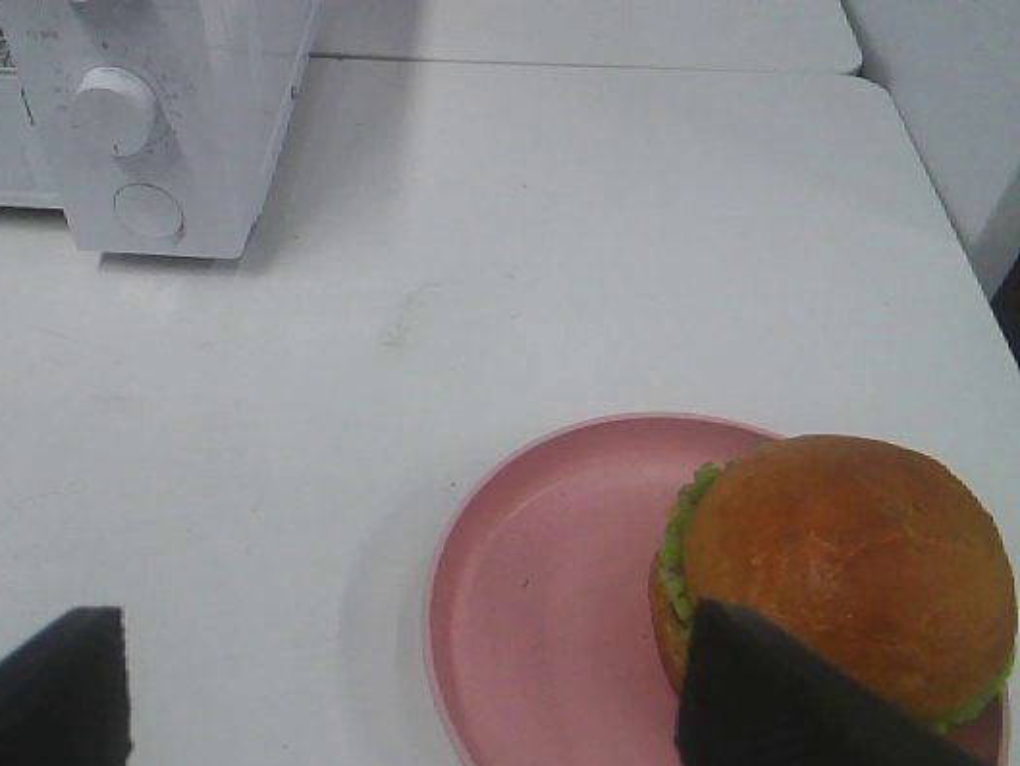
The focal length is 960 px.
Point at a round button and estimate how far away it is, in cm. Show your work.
Location: (114, 101)
Endpoints: (98, 144), (133, 74)
Apparent size = sqrt((133 - 98)**2 + (144 - 74)**2) = 78 px
Physical size ~ 3.7 cm
Depth = focal length * physical size / apparent size = 960 * 3.7 / 78 = 45.5 cm
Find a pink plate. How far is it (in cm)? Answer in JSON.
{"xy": [554, 695], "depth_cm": 36.8}
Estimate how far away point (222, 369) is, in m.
0.493
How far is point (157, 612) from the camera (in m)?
0.403
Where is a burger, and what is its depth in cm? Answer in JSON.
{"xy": [855, 541], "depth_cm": 29.0}
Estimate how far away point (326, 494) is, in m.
0.441
